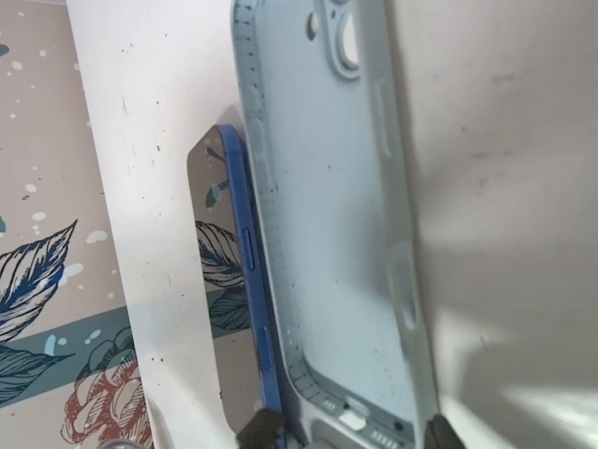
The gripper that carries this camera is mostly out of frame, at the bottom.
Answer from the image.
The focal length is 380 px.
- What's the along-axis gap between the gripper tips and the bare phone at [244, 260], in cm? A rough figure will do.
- 8 centimetres.
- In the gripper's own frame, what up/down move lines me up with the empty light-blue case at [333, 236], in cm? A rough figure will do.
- Up by 2 centimetres.
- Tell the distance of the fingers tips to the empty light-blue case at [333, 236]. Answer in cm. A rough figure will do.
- 6 centimetres.
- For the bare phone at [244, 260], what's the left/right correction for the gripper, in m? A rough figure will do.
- Left by 0.04 metres.
